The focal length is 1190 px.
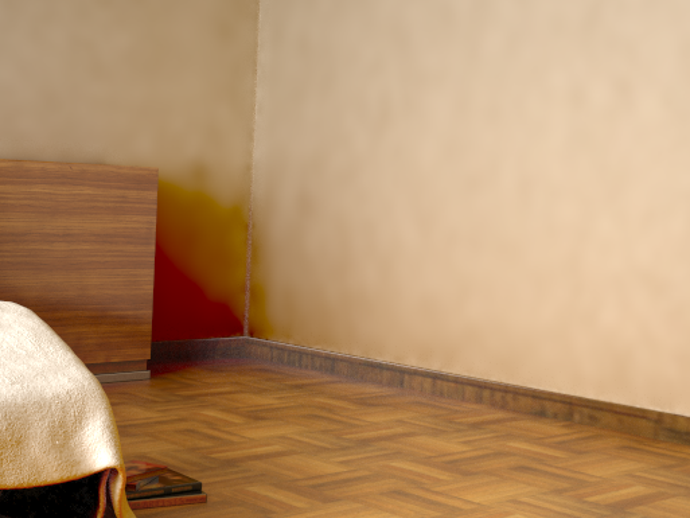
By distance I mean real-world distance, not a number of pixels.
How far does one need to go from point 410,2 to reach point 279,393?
68.8 inches

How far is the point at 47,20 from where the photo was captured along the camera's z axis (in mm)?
5244

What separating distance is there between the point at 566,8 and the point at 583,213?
2.57ft

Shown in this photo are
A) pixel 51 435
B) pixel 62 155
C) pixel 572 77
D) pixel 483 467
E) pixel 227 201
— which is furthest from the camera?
pixel 227 201

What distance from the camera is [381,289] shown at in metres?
5.23

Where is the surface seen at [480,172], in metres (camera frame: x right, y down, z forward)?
(0.55, -0.35, 4.76)

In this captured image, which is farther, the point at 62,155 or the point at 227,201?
the point at 227,201

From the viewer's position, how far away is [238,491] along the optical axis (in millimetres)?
3274

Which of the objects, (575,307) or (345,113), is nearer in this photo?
(575,307)

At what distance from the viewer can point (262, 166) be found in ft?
19.4

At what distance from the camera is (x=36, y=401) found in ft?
8.54

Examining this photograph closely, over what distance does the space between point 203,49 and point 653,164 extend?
2495mm

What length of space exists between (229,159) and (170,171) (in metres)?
0.33

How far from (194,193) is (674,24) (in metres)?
2.59

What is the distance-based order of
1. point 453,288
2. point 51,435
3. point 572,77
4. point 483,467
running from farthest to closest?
point 453,288 > point 572,77 > point 483,467 > point 51,435

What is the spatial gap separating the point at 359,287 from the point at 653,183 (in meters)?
1.64

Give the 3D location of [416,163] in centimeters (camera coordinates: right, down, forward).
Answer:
(30, -41, 506)

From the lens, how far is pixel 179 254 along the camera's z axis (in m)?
5.74

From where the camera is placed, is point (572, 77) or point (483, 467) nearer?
point (483, 467)

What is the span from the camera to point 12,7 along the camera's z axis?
16.9 ft

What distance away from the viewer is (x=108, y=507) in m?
2.80

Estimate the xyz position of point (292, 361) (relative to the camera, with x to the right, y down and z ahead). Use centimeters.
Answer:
(-24, 48, 571)

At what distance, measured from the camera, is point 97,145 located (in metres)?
5.43
